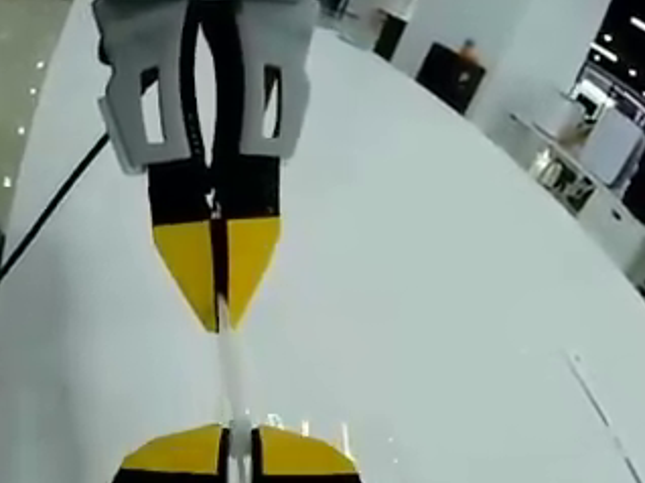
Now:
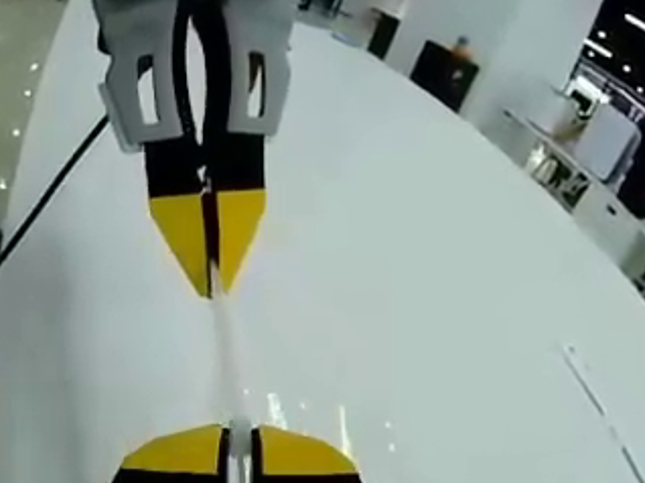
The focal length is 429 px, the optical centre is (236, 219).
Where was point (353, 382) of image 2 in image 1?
[358, 391]
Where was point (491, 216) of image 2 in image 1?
[497, 221]
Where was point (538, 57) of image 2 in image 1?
[545, 61]
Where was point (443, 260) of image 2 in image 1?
[449, 267]
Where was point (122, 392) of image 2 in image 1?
[125, 401]
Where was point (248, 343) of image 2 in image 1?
[252, 352]
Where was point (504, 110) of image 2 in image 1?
[510, 113]
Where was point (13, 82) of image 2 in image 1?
[18, 80]
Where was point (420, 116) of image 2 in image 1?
[427, 120]
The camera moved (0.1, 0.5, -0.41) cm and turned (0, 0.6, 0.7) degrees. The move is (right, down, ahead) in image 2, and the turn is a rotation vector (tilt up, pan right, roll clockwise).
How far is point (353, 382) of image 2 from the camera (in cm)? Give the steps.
In image 1: (358, 391)
Lens distortion: too large to triangulate
Depth: about 29.9 cm
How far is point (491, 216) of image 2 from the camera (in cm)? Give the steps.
In image 1: (497, 221)
Lens distortion: too large to triangulate
Depth: about 66.6 cm
